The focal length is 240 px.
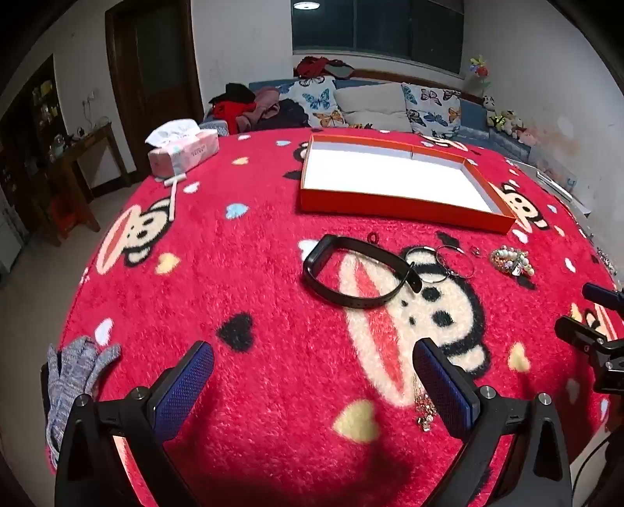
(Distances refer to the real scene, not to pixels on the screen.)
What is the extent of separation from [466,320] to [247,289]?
19.7 centimetres

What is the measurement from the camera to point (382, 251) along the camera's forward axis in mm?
215

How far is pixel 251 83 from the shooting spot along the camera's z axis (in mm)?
1411

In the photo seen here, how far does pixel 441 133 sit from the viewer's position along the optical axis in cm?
155.9

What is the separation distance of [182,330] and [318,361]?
116 mm

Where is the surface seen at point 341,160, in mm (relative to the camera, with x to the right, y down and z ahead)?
(47, -181, 361)

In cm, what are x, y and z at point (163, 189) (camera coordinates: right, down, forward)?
(-25.8, -14.1, 33.9)

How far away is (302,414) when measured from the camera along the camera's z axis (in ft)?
0.457

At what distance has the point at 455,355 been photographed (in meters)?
0.159

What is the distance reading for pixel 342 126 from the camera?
148.0 cm

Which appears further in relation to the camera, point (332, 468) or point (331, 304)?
point (331, 304)

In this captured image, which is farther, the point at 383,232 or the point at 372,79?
the point at 372,79

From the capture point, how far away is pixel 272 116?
1.298 m

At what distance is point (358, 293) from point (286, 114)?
1513 millimetres

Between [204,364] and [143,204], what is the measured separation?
0.353 m

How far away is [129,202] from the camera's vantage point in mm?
321

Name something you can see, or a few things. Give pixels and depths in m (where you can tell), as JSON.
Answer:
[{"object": "thin chain", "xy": [424, 409]}, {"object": "grey knit glove", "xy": [74, 382]}, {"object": "pink tissue box", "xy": [183, 148], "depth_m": 0.335}, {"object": "black watch band", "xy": [351, 273]}]

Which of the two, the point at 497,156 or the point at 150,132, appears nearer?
the point at 497,156
